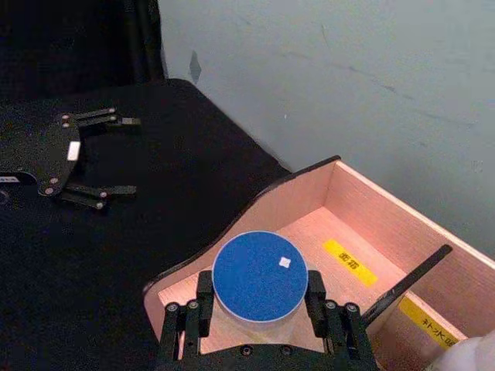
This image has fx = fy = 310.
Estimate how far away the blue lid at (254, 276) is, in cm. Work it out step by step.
Real size ≈ 4.7 cm
Edge pixels: (212, 276), (308, 276)
Apparent size = 308 - 212 = 96 px
Depth = focal length · real size / apparent size = 310 · 4.7 / 96 = 15.2 cm
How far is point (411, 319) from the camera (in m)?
0.18
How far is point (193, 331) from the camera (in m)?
0.12
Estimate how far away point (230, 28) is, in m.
0.51
